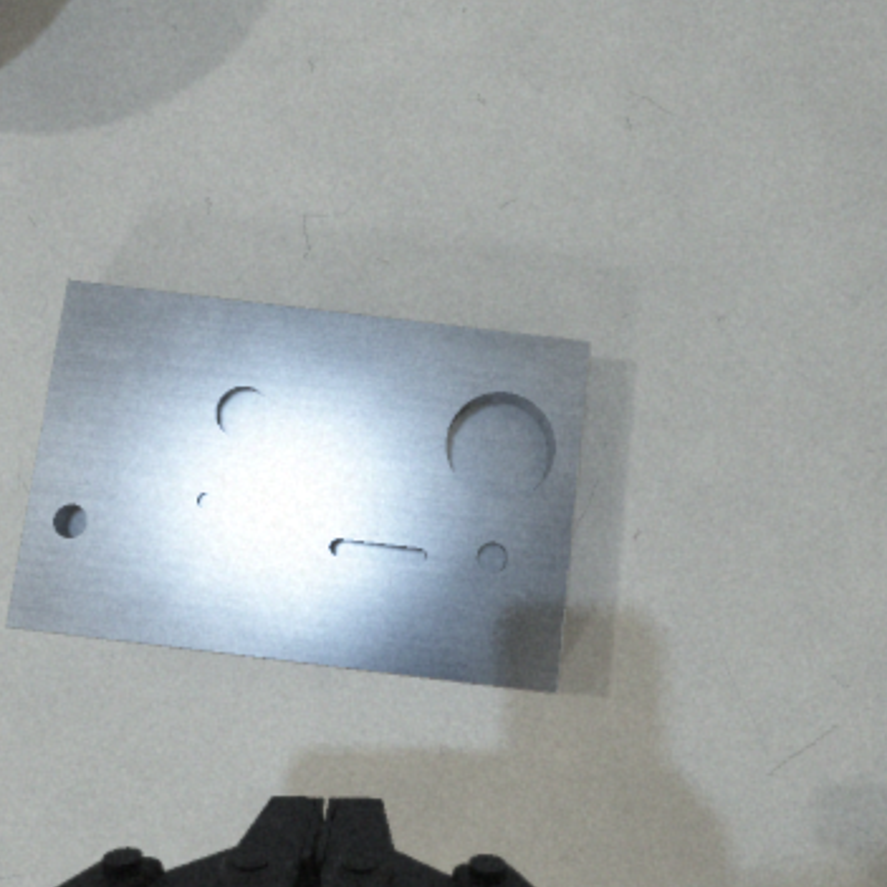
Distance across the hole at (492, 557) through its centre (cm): 0.9 cm
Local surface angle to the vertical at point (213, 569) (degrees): 90°
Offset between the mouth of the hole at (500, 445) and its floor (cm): 1.3 cm
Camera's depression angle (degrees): 79°
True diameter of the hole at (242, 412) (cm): 1.6 cm
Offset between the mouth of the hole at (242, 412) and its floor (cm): 0.5 cm
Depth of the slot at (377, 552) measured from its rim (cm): 1.0 cm
